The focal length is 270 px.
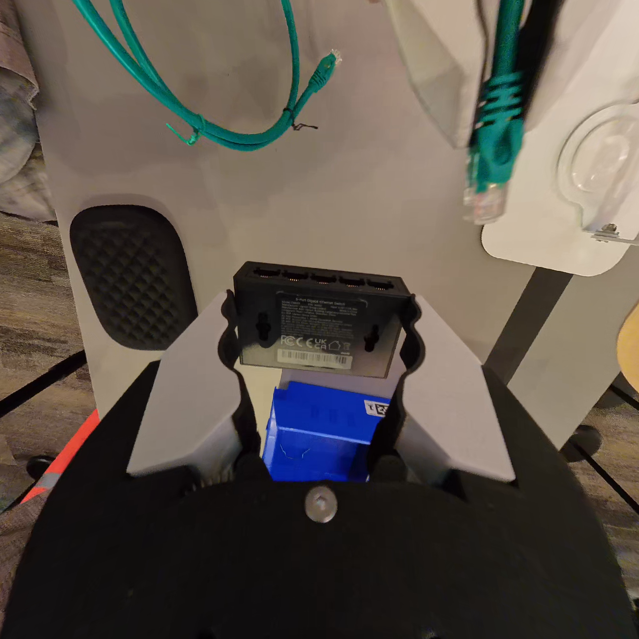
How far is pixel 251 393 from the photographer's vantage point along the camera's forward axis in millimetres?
415

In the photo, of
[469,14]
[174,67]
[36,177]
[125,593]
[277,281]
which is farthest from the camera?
[36,177]

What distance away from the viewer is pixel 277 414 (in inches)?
12.69

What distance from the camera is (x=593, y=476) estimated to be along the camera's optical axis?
4.916 feet

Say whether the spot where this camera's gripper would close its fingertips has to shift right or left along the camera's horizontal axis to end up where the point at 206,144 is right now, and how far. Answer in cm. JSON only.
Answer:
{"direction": "left", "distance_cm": 11.9}

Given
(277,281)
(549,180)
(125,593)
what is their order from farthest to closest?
1. (549,180)
2. (277,281)
3. (125,593)

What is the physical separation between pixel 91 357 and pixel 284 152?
1.300ft

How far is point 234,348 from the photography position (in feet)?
0.342

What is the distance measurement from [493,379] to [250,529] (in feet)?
0.250

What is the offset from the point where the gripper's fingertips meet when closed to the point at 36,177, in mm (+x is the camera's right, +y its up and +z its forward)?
(-377, 173, 204)

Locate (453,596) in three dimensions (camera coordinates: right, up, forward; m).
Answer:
(0.020, -0.041, 0.040)

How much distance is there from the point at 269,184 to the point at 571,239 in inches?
13.64

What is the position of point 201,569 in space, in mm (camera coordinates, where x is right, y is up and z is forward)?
(-18, -39, 42)

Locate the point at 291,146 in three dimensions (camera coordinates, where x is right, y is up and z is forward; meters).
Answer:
(-0.030, 0.181, 0.281)

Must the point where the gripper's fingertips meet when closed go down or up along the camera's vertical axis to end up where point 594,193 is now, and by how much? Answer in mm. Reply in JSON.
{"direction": "up", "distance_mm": 117}

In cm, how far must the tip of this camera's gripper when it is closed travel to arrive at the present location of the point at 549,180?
30.4

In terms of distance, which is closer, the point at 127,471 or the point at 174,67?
the point at 127,471

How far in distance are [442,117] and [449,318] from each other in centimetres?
30.8

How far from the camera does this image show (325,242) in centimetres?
31.9

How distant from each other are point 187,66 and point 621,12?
15.16 inches

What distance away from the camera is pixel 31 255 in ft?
3.653

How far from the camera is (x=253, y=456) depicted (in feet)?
0.198

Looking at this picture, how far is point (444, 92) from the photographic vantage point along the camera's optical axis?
7.7cm

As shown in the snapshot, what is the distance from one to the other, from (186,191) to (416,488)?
13.75 inches

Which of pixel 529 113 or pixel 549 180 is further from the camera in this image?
pixel 549 180

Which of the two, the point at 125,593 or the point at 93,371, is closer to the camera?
the point at 125,593

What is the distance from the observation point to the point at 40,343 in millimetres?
1283
